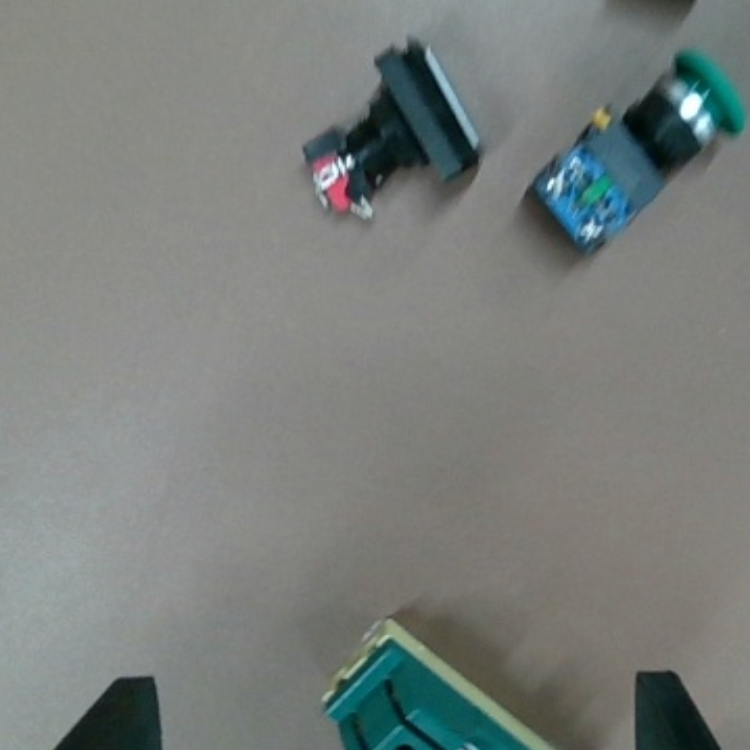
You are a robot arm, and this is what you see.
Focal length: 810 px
Estimate the straight-line distance from the gripper tips to the switch at x=452, y=742.
18.8 cm
